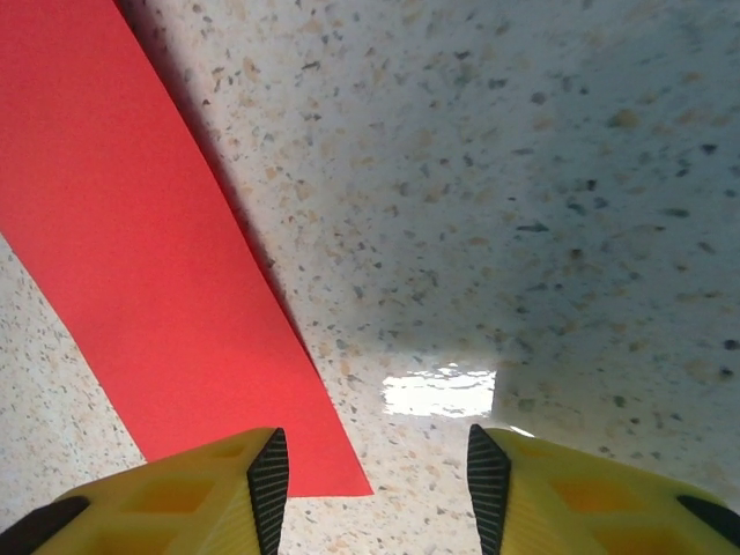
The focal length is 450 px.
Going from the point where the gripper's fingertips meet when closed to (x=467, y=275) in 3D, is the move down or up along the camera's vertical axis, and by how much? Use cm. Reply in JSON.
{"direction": "up", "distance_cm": 3.6}

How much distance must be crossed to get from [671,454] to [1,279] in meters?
0.24

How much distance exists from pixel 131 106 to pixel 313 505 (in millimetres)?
128

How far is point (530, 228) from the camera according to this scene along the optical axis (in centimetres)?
8.5

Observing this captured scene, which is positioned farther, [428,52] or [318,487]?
[318,487]

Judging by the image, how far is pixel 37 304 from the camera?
0.18 metres

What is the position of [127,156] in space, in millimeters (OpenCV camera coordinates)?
(-71, -36, 130)

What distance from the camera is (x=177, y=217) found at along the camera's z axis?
12.8 centimetres

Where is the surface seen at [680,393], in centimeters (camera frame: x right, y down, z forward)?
(5.6, 2.0, 8.2)

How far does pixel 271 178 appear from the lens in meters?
0.11

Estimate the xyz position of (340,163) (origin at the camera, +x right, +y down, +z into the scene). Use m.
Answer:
(-0.007, -0.026, 0.100)

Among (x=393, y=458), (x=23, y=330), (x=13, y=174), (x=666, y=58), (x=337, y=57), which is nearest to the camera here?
(x=666, y=58)

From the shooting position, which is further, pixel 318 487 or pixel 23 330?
pixel 23 330

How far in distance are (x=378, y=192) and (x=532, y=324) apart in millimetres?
42

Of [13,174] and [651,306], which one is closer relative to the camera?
[651,306]

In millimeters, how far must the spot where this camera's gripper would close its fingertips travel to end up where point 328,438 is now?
38

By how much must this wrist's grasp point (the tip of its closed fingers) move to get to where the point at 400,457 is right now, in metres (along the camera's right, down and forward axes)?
(0.006, 0.011, 0.024)

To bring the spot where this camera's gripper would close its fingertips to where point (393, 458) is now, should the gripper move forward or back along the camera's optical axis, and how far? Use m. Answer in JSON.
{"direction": "forward", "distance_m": 0.025}

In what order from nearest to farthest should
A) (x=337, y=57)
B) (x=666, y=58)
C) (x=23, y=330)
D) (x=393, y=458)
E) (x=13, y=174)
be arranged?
(x=666, y=58) < (x=337, y=57) < (x=393, y=458) < (x=13, y=174) < (x=23, y=330)

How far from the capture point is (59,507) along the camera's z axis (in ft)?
0.20

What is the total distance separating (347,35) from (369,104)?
1.4 cm

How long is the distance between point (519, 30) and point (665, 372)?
66mm

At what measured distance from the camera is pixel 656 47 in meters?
0.07

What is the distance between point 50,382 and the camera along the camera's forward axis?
0.20 meters

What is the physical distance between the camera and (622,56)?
0.07m

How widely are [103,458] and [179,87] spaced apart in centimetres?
16.6

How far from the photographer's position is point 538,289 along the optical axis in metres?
0.09
